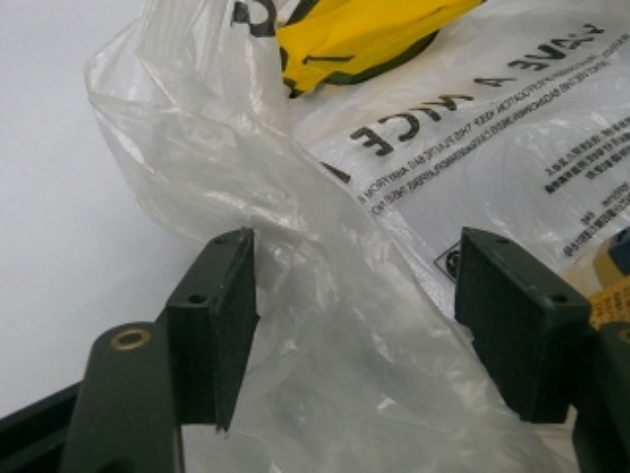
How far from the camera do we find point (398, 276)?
11.8 centimetres

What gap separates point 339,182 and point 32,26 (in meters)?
0.175

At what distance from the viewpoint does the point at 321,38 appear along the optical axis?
0.600ft

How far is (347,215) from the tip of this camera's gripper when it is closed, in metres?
0.022

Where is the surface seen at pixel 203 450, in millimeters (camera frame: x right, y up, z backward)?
(-24, -47, -93)

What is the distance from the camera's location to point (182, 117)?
135 millimetres

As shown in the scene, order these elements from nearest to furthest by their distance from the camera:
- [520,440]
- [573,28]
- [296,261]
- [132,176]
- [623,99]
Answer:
[520,440]
[296,261]
[132,176]
[623,99]
[573,28]

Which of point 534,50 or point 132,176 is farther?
point 534,50

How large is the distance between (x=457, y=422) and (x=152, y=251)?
4.07 inches

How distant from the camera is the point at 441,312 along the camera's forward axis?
0.362ft

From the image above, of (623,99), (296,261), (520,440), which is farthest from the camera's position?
(623,99)

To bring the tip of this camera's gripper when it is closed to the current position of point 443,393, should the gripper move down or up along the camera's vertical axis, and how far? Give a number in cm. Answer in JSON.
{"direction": "down", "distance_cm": 2.9}

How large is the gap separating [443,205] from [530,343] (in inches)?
3.30

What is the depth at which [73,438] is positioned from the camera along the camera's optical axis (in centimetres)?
4.8

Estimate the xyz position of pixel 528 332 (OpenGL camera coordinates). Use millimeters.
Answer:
(37, -17, -74)

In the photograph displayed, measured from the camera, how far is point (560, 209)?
0.152 meters

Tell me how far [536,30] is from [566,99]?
0.049 m

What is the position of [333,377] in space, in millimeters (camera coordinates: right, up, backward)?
(5, -34, -104)

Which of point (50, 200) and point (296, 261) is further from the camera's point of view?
point (50, 200)

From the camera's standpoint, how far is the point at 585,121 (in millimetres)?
171

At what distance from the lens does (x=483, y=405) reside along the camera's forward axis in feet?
0.300

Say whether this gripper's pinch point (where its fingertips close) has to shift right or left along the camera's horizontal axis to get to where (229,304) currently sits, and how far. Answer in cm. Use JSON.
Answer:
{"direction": "left", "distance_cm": 2.5}

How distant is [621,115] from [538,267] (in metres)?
0.135

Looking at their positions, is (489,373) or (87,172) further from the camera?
(87,172)

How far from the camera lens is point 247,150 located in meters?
0.132

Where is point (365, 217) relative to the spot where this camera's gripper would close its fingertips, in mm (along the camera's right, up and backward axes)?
(6, 12, -20)

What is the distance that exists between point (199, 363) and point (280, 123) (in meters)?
0.092
